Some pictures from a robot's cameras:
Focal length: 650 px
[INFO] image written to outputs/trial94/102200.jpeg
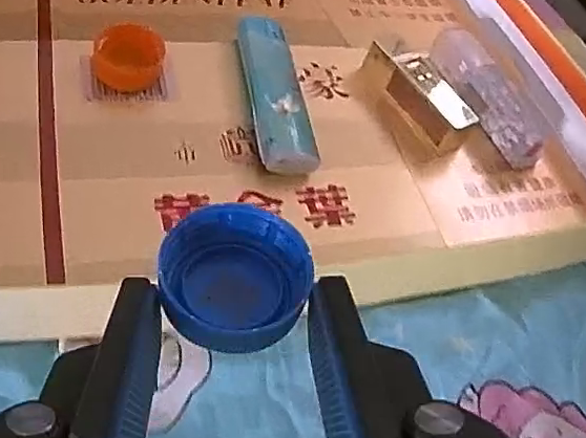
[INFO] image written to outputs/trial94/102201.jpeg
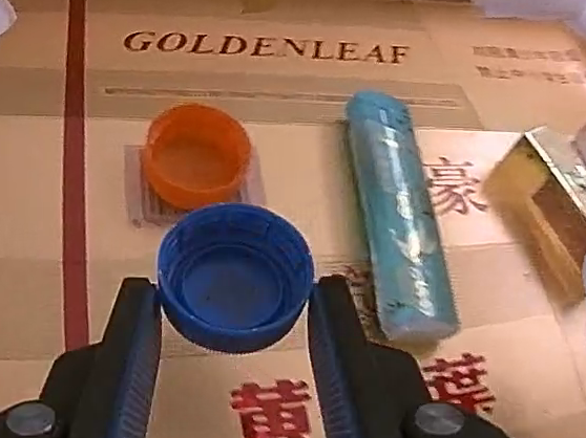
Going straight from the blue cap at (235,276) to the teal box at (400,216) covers 73 millimeters.
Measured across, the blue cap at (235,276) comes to 31 millimeters.
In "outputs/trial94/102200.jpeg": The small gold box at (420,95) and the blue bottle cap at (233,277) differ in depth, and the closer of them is the blue bottle cap.
